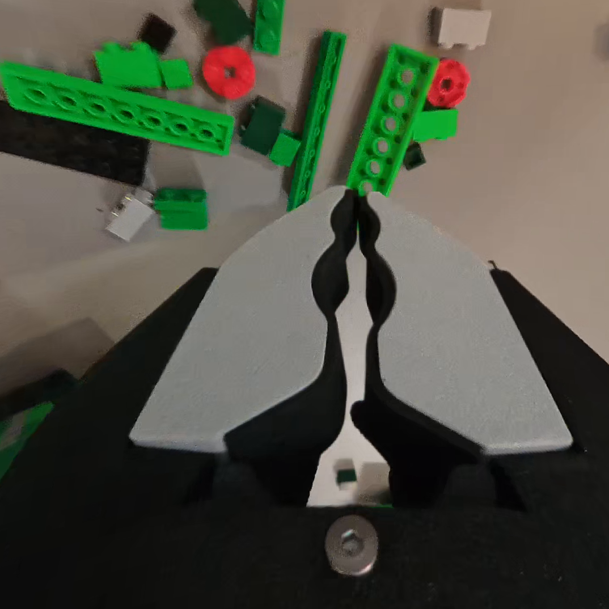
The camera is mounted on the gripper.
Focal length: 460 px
(1) Is the surface at (418, 299) out past 200 mm from the camera? Reply YES or NO.
Solution: NO
(2) I'd like the distance from the camera to the surface at (555, 342). Use mm. Tell me briefly.
Solution: Depth: 76 mm.
(3) Please tell me the depth of the surface at (352, 147) as seen from the camera. Use mm. Tell me briefly.
Solution: Somewhere near 159 mm.
(4) Give the 3D distance separating the surface at (352, 147) and the surface at (269, 246). Use mm. Tell me briefly.
Solution: My estimate is 77 mm.
